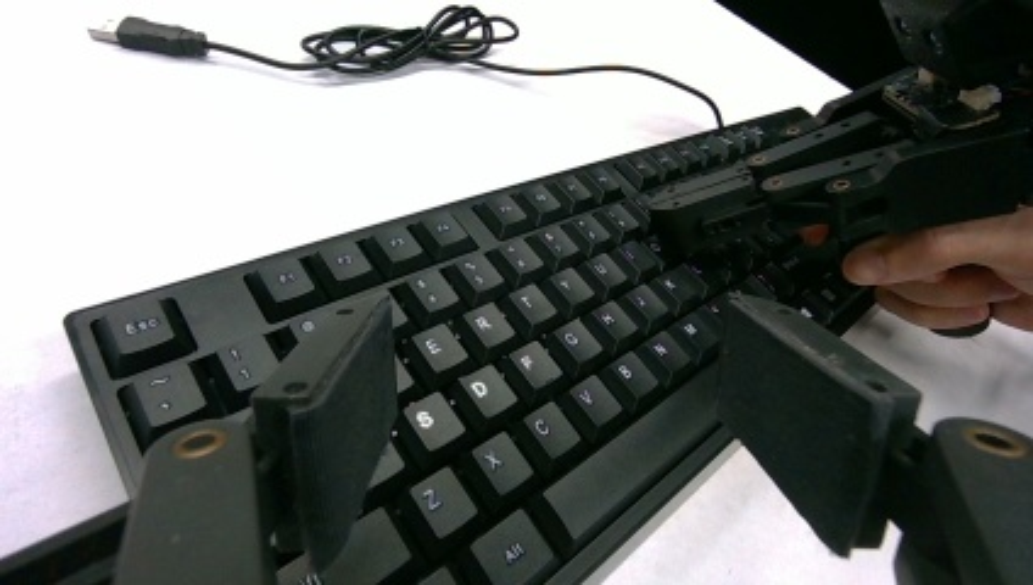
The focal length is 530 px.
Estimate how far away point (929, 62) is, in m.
0.17
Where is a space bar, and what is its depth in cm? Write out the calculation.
Pixel: (598, 491)
Edge pixels: (619, 437), (654, 483)
Apparent span = √((654 - 619)² + (483 - 437)²) = 58 px
Real span ≈ 1.6 cm
Distance = focal length × real span / apparent span = 530 × 1.6 / 58 = 14.6 cm
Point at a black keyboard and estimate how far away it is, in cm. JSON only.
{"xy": [556, 320], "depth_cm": 17.8}
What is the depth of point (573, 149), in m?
0.29
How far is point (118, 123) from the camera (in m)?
0.20
